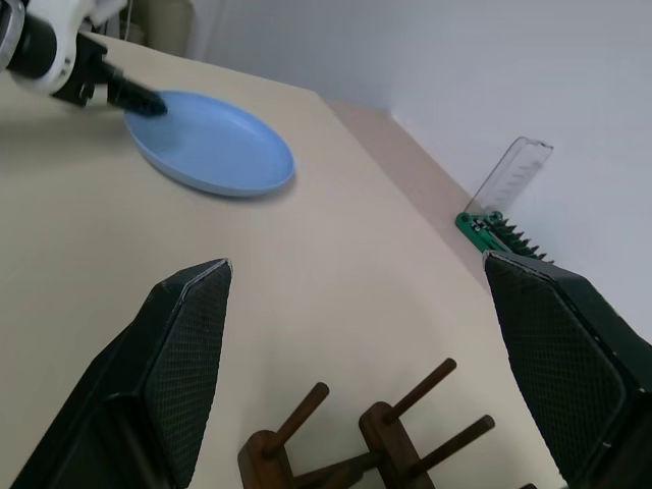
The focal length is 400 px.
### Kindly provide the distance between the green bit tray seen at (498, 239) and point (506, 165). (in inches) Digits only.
4.7

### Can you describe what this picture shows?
Seen between two dark gripper fingers, a pale tabletop holds a blue plate that another robot gripper is touching, a brown wooden rack with pegs, and a green item with a clear lid near a white wall.

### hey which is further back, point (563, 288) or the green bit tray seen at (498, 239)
green bit tray seen at (498, 239)

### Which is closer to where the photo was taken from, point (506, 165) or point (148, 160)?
point (148, 160)

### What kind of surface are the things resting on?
A pale cream tabletop

